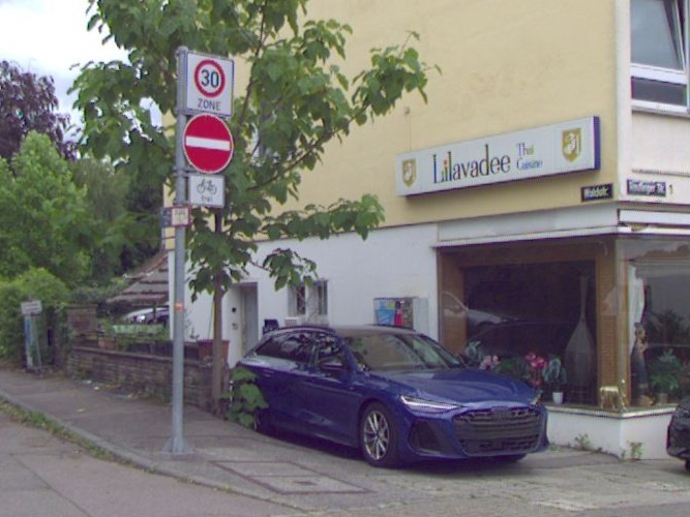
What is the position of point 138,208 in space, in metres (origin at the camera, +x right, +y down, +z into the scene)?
(-2.68, -0.62, 13.09)

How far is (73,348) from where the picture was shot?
60.4 ft

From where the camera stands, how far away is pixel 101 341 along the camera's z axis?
17.5 meters

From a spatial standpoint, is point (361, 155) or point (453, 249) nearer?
point (453, 249)

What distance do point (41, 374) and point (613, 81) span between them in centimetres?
1121

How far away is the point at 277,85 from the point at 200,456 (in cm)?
493

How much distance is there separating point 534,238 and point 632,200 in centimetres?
134

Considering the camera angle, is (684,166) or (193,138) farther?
(684,166)

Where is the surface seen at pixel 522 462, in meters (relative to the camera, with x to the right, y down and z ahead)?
(1.90, 2.14, 11.38)

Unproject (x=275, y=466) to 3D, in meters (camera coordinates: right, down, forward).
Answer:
(-0.65, 1.87, 9.50)

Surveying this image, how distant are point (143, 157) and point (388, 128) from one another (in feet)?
17.7

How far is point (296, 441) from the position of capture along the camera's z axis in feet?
38.9

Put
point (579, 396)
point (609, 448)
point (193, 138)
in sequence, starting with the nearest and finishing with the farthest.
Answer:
point (193, 138) → point (609, 448) → point (579, 396)

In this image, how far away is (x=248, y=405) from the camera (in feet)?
42.5

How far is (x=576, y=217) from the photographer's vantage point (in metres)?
13.2

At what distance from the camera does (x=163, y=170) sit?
1097 cm

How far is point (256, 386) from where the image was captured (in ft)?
41.7

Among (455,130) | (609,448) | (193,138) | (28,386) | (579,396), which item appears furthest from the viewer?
(28,386)

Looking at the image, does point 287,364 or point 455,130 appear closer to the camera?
point 287,364

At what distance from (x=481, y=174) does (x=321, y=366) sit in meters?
3.70

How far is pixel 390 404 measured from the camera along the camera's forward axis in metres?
10.6

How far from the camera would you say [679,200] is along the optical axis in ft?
43.8

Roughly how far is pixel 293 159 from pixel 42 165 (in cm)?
3183
